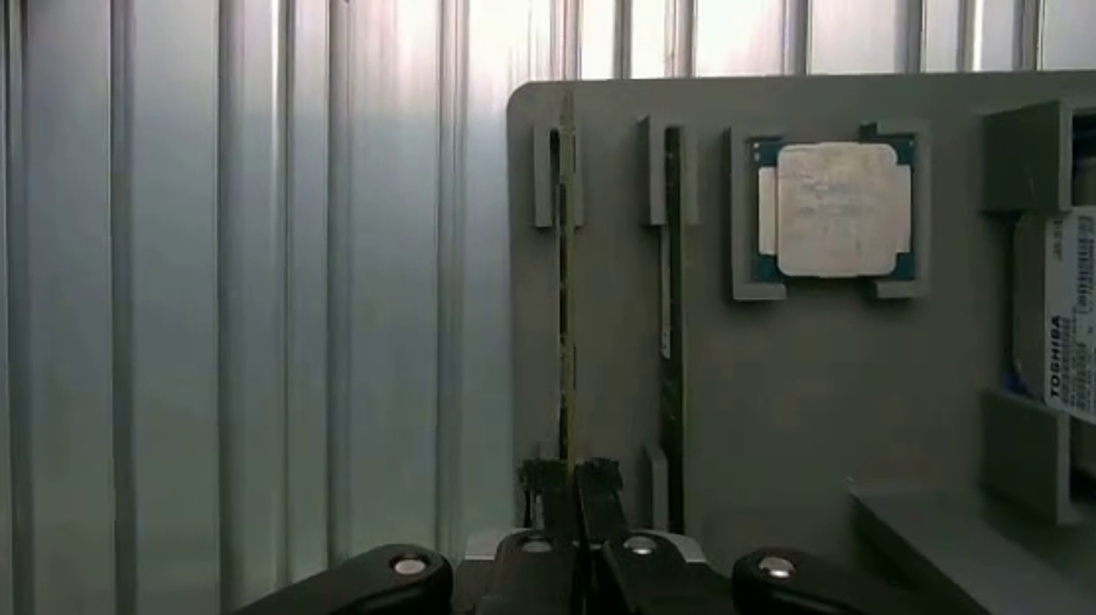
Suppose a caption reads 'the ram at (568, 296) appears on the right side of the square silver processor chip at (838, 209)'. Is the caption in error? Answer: yes
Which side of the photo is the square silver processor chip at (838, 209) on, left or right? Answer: right
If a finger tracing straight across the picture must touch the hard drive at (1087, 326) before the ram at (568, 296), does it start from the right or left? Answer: right
